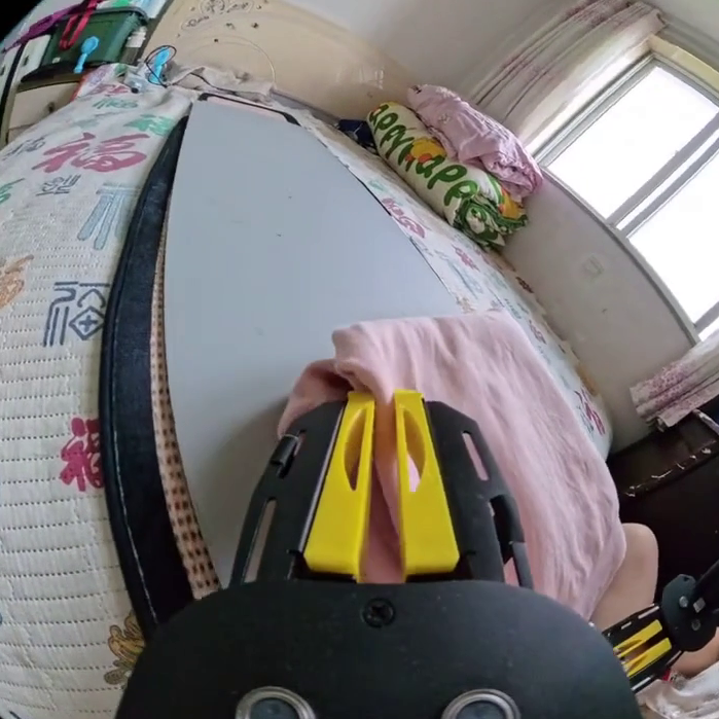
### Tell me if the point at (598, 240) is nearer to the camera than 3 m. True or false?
true

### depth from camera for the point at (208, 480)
0.184 m

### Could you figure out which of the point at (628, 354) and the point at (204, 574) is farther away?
the point at (628, 354)

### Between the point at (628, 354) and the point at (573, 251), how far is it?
0.723 m

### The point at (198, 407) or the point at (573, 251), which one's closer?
the point at (198, 407)

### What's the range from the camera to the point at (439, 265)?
0.793 m

